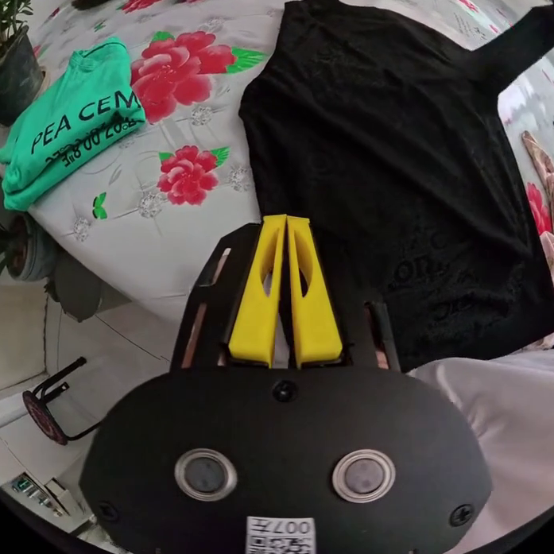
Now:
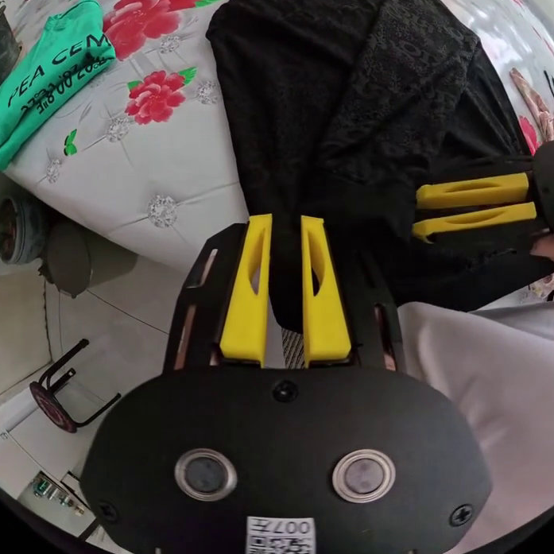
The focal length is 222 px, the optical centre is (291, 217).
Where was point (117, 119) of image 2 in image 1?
[149, 193]
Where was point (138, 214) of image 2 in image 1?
[171, 292]
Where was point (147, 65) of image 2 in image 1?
[178, 136]
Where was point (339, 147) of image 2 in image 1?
[362, 244]
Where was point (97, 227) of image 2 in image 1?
[127, 293]
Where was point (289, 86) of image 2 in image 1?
[319, 179]
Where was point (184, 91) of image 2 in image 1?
[216, 173]
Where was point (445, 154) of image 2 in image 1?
[455, 239]
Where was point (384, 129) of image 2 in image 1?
[402, 222]
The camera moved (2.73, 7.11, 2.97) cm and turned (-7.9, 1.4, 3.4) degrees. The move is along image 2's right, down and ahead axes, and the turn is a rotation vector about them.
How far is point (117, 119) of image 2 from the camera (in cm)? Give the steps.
Same point in image 1: (149, 193)
Lens distortion: too large to triangulate
Estimated depth ≈ 22.2 cm
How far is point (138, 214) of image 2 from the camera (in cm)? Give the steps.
Same point in image 1: (171, 292)
Lens distortion: too large to triangulate
Estimated depth ≈ 22.1 cm
